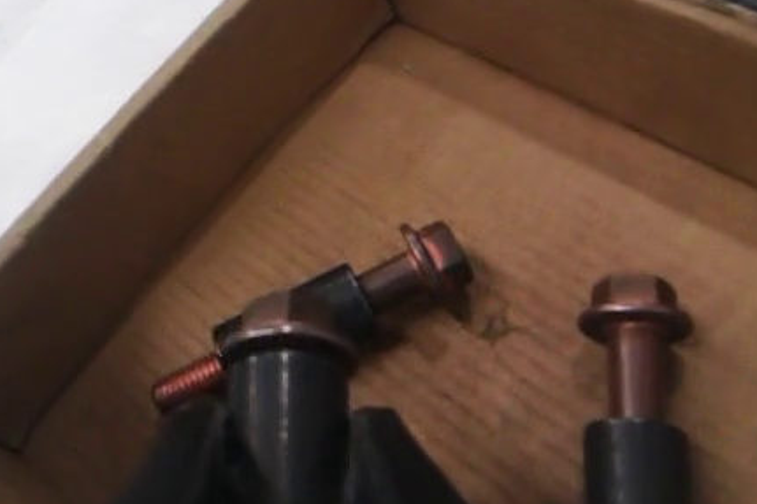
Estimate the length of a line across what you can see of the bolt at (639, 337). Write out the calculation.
Actual span ≈ 2.6 cm
Endpoints: (618, 275), (663, 406)
Span in pixels = √((663 - 618)² + (406 - 275)²) = 139 px
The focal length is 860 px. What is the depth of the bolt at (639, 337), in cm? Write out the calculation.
Depth = focal length · actual span / span in pixels = 860 · 2.6 / 139 = 16.1 cm
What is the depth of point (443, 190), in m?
0.208
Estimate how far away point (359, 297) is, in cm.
18.5
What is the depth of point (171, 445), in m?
0.102
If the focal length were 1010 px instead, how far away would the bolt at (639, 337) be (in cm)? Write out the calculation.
Depth = focal length · actual span / span in pixels = 1010 · 2.6 / 139 = 18.9 cm
